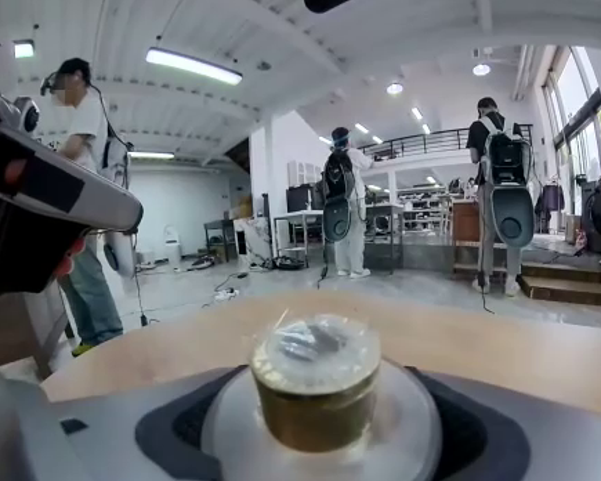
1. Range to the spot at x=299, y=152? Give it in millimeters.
Looks like 4715 millimeters.
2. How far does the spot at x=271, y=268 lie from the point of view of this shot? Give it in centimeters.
Somewhere near 284.6 centimeters.
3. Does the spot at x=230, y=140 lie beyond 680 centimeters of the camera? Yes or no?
No
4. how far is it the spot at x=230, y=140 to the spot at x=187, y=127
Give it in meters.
Somewhere around 0.897 meters.
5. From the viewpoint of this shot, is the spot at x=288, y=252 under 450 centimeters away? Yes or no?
Yes
